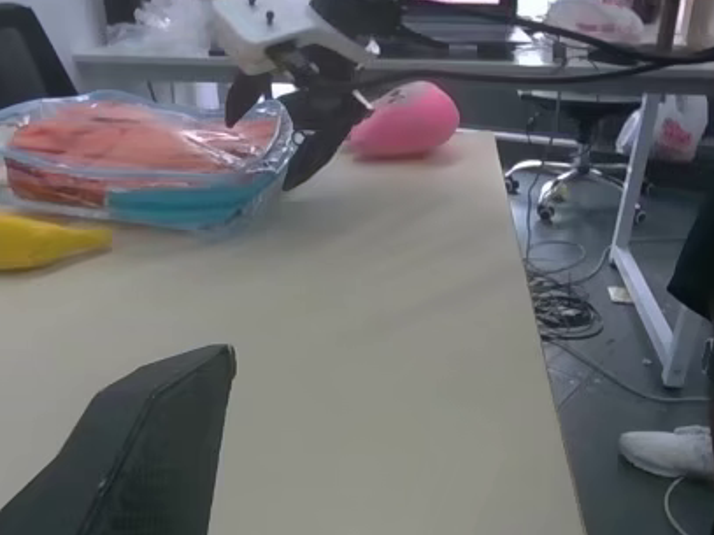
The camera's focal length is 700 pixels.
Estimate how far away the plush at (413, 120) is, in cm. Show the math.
Physical size ≈ 9.4 cm
Opposite edges: (356, 155), (449, 99)
Apparent size = √((449 - 356)² + (155 - 99)²) = 109 px
Distance = focal length · physical size / apparent size = 700 · 9.4 / 109 = 60.4 cm
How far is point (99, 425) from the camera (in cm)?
7.1
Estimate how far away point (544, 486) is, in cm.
27.3
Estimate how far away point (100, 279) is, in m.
0.41
